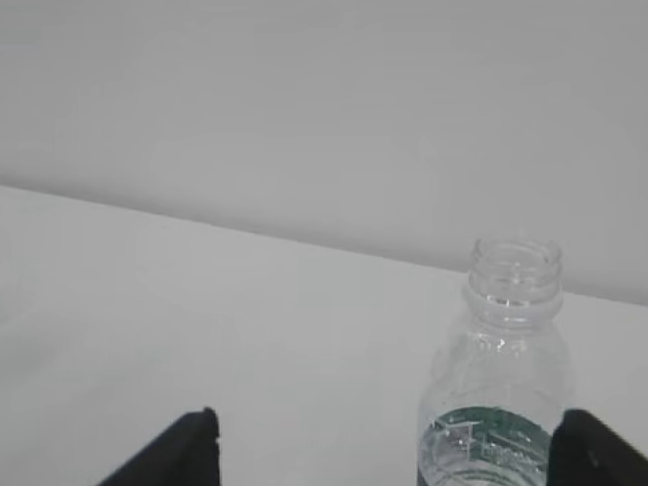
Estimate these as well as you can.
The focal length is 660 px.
From the wrist camera, does the bottle at (x=497, y=395) show up left or right of the gripper? Right
depth of the bottle at (x=497, y=395)
In mm, please. 234 mm
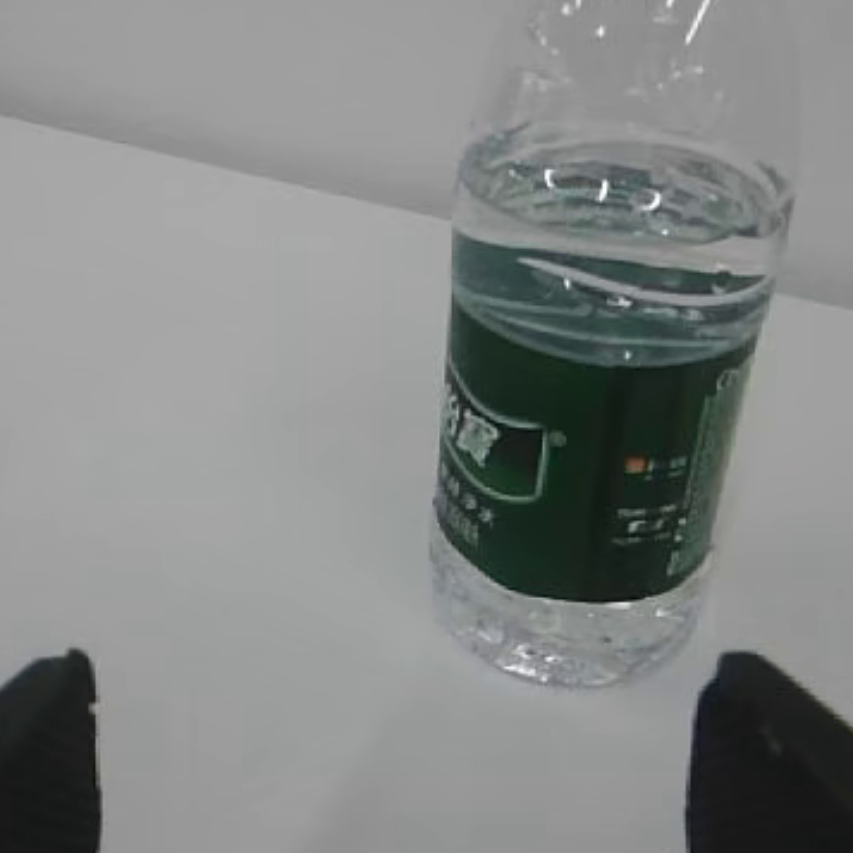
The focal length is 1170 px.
From the wrist camera, does the bottle at (x=629, y=158) show up left or right of the gripper? Right
depth of the bottle at (x=629, y=158)
In mm, please. 194 mm
